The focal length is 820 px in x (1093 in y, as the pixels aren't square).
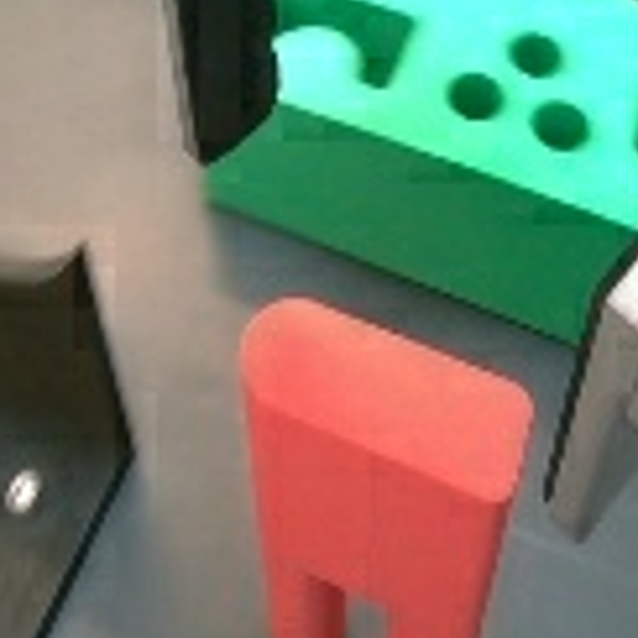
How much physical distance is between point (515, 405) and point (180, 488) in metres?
0.14

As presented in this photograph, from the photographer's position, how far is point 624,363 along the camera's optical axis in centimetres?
10.9

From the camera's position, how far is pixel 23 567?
0.842 ft

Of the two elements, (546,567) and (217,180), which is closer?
(546,567)

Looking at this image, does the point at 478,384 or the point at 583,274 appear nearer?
the point at 478,384

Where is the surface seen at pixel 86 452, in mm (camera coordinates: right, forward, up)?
(-79, 278, -34)

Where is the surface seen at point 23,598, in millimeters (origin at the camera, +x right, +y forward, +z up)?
(-92, 251, -65)

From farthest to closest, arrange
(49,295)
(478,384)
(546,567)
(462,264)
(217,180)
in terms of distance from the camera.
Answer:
1. (217,180)
2. (462,264)
3. (546,567)
4. (49,295)
5. (478,384)

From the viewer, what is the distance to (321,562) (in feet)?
0.65

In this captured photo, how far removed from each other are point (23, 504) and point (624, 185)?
21.4cm

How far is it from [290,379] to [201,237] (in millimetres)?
175

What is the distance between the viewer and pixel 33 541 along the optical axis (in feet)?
0.86

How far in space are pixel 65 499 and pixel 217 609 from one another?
5.8 centimetres

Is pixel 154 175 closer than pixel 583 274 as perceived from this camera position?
No

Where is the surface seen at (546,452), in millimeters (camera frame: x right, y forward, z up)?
(80, 282, -35)

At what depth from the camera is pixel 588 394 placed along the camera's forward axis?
0.12 meters

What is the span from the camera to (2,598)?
0.25 m

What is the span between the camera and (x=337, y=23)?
0.34 meters

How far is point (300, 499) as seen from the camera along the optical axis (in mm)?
186

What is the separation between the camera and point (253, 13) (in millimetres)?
155

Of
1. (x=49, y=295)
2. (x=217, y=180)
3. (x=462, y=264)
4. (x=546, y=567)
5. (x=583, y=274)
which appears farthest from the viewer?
(x=217, y=180)

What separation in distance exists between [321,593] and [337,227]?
13.5 cm
